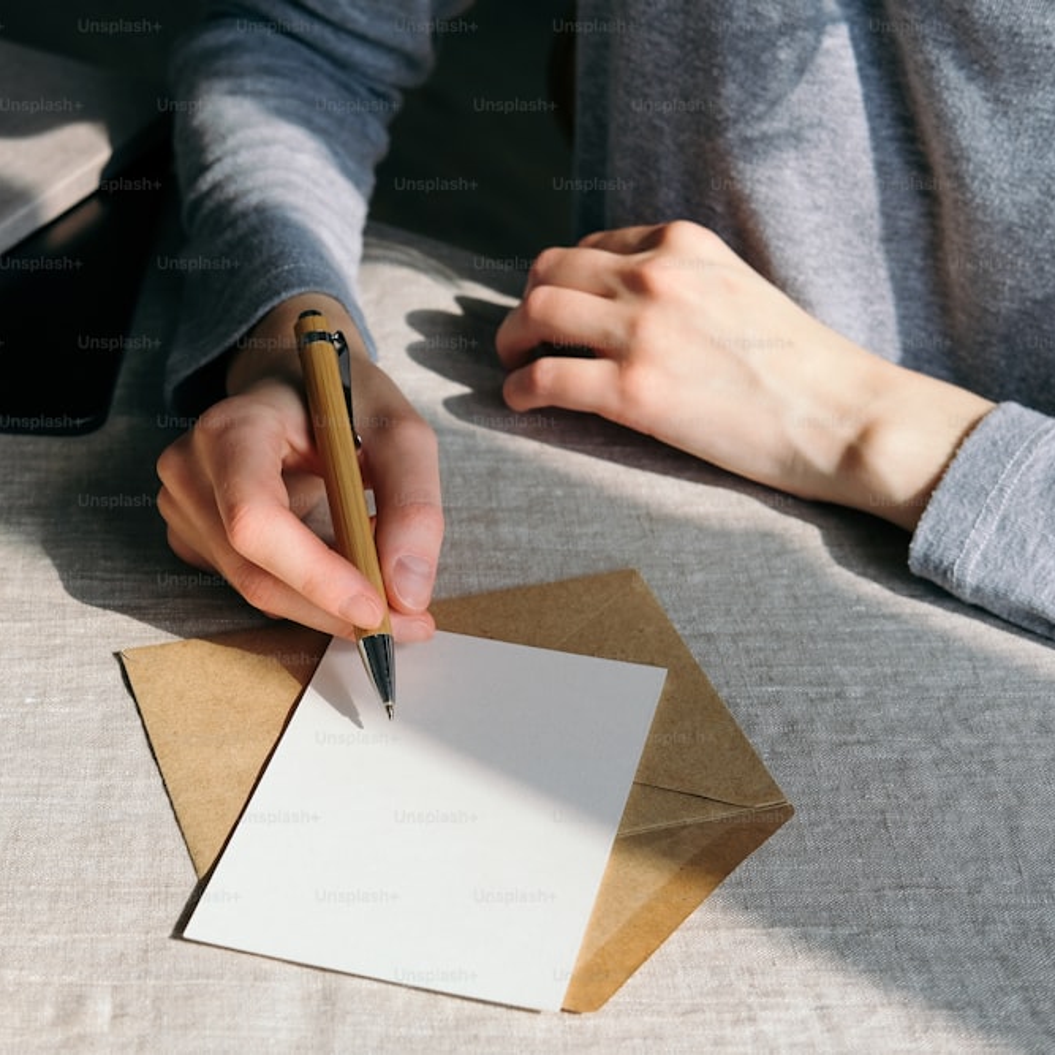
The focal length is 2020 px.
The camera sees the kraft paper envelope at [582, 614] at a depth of 626 mm.
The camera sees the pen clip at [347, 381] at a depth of 654 mm.
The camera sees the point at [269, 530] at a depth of 593 mm.
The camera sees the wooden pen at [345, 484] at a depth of 617 mm.
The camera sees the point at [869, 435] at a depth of 660 mm.
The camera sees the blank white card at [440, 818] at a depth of 561 mm.
